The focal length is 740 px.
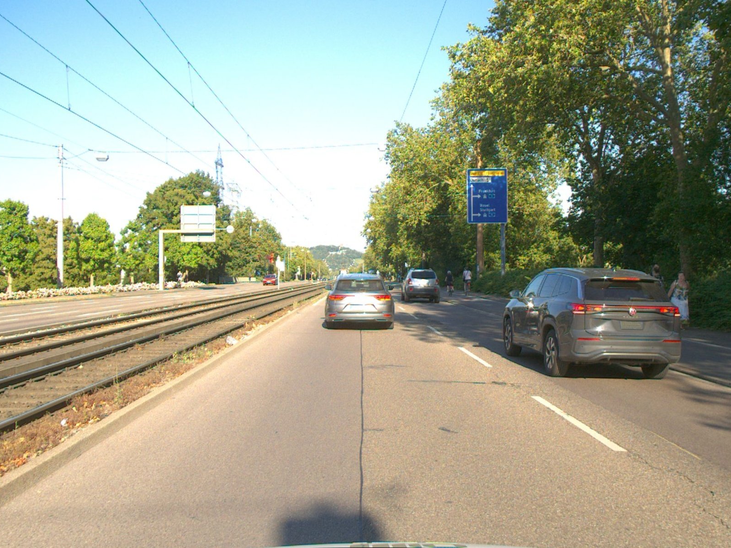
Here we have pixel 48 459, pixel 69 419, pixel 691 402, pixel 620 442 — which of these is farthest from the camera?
pixel 691 402

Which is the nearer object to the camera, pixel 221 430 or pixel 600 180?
pixel 221 430

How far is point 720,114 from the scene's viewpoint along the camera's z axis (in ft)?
62.2

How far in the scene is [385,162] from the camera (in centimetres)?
5898

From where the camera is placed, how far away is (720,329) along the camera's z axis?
18917 millimetres

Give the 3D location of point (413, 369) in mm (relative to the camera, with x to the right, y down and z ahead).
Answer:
(749, 1428, 11593)

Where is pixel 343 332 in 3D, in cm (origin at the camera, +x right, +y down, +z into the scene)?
(-54, 138, 1811)

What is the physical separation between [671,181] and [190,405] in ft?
76.3

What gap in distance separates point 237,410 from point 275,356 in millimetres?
5050

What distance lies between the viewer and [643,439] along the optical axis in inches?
275

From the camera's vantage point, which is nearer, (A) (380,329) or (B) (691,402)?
(B) (691,402)

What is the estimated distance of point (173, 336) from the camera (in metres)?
19.0

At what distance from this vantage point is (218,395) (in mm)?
9017

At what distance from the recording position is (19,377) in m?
11.1

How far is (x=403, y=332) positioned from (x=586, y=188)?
1806 centimetres

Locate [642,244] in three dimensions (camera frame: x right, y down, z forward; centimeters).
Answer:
(1090, -113, 2900)

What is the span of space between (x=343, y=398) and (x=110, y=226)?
6223 centimetres

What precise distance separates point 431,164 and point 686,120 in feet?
100

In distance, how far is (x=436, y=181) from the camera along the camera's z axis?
6017 centimetres

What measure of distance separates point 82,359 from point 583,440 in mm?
9683

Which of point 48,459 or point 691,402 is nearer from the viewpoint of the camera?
point 48,459

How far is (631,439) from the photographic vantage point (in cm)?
693

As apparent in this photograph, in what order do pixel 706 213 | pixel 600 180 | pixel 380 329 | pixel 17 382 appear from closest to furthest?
pixel 17 382
pixel 380 329
pixel 706 213
pixel 600 180
